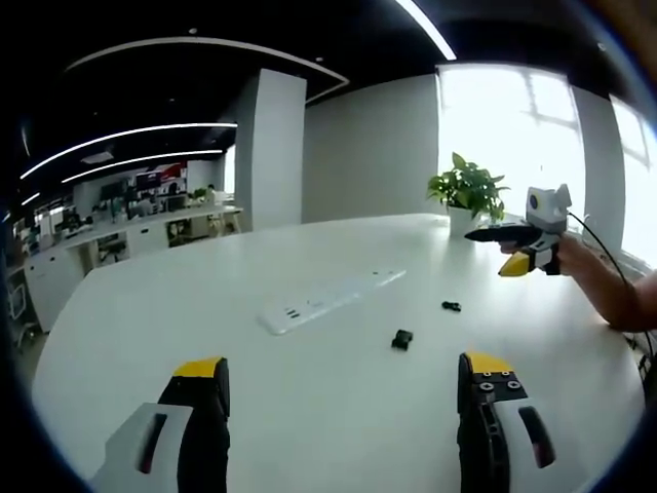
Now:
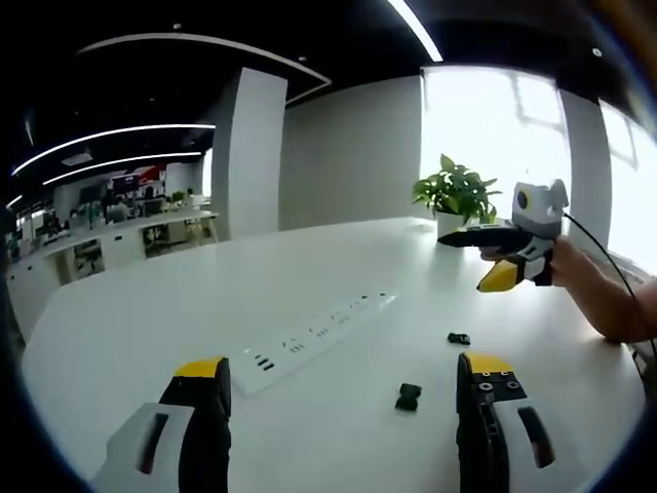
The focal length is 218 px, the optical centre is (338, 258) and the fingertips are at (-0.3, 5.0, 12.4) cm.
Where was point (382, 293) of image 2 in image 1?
[390, 271]
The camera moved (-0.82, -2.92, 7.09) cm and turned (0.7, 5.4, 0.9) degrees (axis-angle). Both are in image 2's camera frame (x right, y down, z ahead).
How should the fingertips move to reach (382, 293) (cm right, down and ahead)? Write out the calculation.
Same point in image 1: (390, 271)
Lens distortion: small
Corrected for the turn = (390, 271) rotated by (-0.7, -5.4, -0.9) degrees = (369, 273)
Disparity in y = 273 - 293 = -20 px
Pixels from centre = 273 - 258 = 15 px
Depth = (focal length × move down - pixels from centre × move ahead) / disparity = (218 × (-2.92) - 15 × 7.09) / (-20) = (-636.56 - 106.35) / (-20) = -742.91 / (-20) = 37.1 cm
Right of the camera ≈ 7.7 cm
Down from the camera ≈ 6.1 cm
Offset = (right, down, depth) - fingertips = (7.7, 6.1, 37.1) - (-0.3, 5.0, 12.4) = (8.0, 1.1, 24.7) cm
Between the fingers? no
